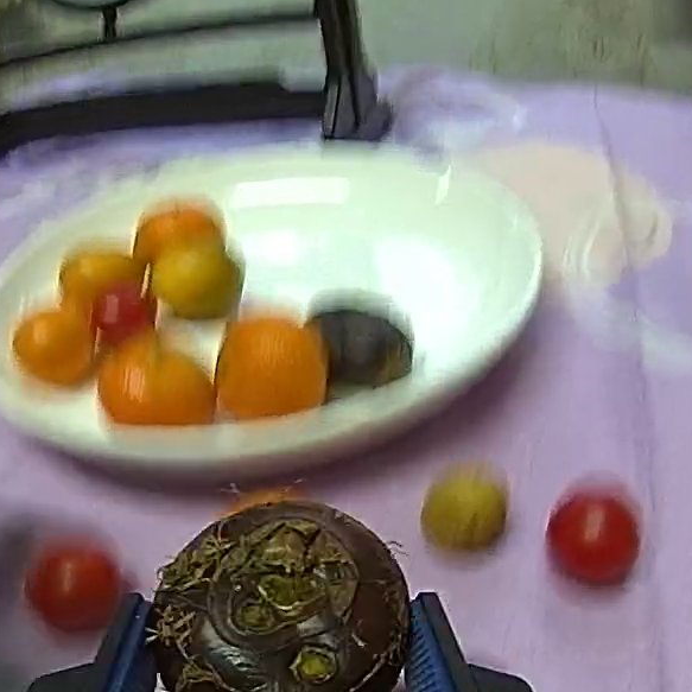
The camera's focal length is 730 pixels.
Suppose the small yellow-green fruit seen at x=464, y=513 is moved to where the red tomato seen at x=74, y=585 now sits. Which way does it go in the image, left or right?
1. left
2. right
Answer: 1. left
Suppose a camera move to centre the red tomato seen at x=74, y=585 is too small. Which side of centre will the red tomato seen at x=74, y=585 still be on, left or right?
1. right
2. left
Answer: 2. left
